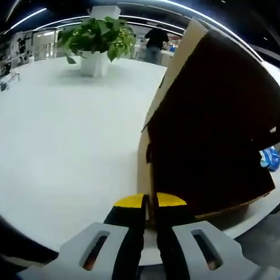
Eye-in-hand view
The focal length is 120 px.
What depth would a depth sensor at the camera report for the cardboard shoe box seen at 216,152 in inches? A rough figure will do. Return JSON.
Answer: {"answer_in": 9}
What depth would a depth sensor at the camera report for the white tabletop seen at 59,134 in inches? A rough figure will do. Return JSON.
Answer: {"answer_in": 9}
What depth would a depth sensor at the camera report for point 66,101 in inches? A rough figure will do. Return JSON.
Answer: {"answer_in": 13}
